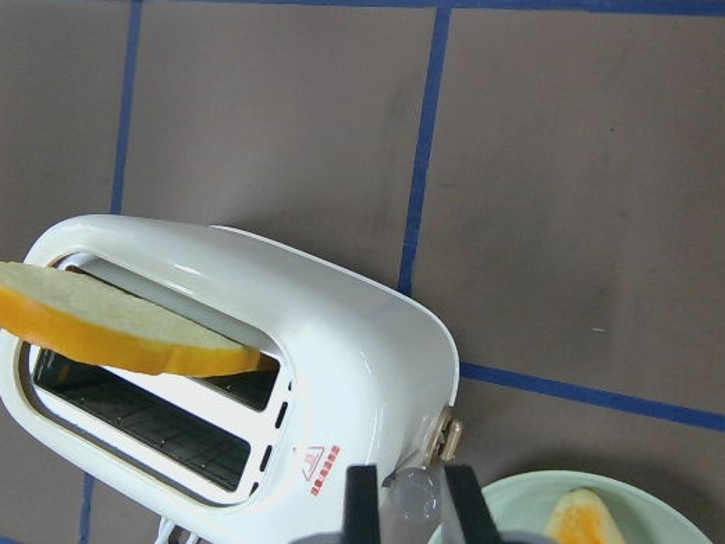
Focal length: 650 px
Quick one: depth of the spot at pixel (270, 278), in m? It's about 0.312 meters away.
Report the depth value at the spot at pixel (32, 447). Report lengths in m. Roughly 0.560 meters from the viewpoint.
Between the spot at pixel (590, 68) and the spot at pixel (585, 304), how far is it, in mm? I'd say 145 millimeters.
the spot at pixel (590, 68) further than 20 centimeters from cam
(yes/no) Yes
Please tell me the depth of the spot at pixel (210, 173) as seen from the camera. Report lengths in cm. Estimated at 48.8 centimeters.
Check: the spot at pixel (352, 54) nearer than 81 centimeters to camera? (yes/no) Yes
